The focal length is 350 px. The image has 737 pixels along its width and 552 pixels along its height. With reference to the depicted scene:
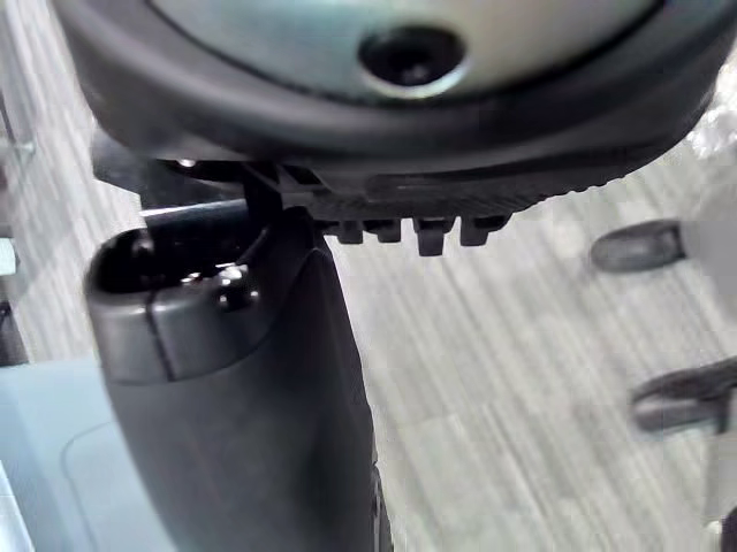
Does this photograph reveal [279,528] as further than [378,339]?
No

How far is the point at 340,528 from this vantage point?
0.249 feet

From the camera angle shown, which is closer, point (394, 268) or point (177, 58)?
point (177, 58)

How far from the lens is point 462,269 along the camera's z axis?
0.662 meters

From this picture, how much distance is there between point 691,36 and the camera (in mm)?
41

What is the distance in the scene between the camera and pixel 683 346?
530mm

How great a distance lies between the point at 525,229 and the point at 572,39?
618 millimetres

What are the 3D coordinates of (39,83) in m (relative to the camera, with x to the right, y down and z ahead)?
(-1.089, -0.645, 1.099)

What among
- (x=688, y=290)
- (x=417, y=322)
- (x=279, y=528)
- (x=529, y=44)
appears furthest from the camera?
(x=417, y=322)

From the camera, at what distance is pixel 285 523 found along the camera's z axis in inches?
2.51

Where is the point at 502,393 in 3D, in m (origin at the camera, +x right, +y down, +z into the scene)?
(0.237, 0.210, 0.650)

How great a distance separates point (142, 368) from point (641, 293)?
67.8cm

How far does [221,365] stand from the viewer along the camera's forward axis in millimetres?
48

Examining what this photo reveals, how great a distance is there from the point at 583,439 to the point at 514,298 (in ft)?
0.874

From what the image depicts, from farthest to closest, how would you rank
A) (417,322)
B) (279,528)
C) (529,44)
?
1. (417,322)
2. (279,528)
3. (529,44)

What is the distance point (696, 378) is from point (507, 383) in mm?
275

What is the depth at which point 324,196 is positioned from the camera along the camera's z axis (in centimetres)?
6.7

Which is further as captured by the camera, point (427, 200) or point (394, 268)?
point (394, 268)

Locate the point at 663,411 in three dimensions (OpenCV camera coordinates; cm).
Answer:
(45.5, 20.5, 54.6)

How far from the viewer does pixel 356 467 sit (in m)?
0.078

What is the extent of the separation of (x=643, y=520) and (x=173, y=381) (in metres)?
0.800

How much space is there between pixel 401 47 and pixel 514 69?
1.4 cm

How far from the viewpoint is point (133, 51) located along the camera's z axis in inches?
1.67
